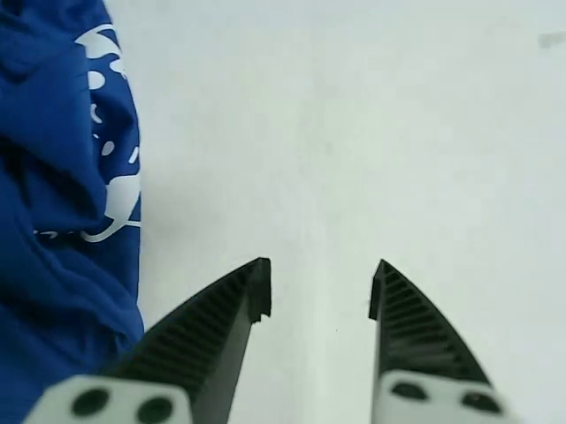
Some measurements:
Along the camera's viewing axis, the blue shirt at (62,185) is 7 in out.
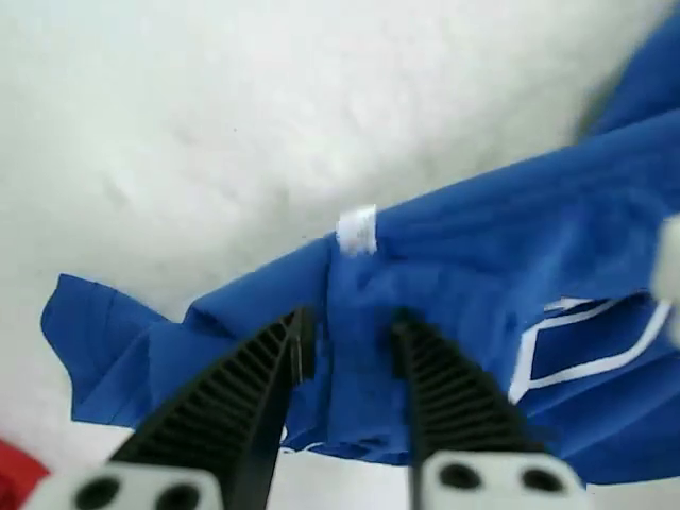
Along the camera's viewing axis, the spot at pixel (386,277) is 5 in out.
